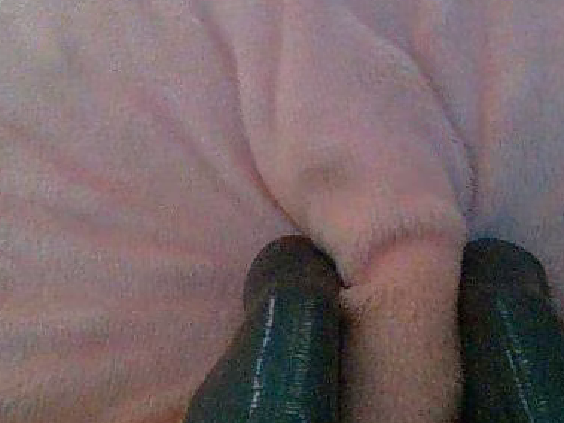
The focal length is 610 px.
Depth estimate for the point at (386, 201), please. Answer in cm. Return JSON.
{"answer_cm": 8.5}
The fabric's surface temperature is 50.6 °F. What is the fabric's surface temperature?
50.6 °F
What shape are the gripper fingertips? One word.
Rounded
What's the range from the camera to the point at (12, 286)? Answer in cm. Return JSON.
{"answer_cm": 10.5}
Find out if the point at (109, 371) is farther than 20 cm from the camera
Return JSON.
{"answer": false}
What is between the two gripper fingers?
Pink fuzzy fabric
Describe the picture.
Two dark, rounded gripper fingers straddle a raised fold of soft, pinkish fabric that fills the view.
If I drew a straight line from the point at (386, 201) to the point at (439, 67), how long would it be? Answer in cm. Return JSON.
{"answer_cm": 3.0}
